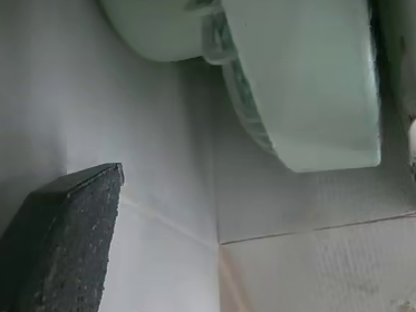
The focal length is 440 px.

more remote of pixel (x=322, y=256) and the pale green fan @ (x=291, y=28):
pixel (x=322, y=256)
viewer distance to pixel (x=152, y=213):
14 centimeters
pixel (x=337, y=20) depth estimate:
7 centimeters
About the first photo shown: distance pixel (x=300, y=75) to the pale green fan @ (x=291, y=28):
1 centimeter
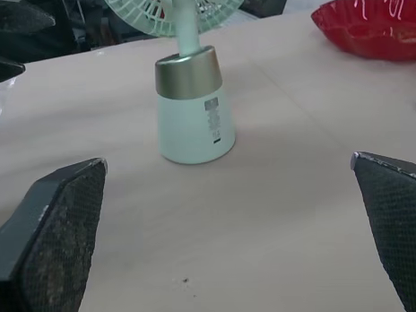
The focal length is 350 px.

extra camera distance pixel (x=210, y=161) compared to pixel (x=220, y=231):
7 centimeters
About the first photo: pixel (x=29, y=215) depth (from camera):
7 centimeters
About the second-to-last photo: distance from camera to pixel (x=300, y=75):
8 centimeters
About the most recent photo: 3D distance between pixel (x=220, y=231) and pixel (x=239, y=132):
14 centimeters
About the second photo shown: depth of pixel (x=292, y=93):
44 centimeters
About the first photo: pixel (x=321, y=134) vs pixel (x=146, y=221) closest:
pixel (x=321, y=134)
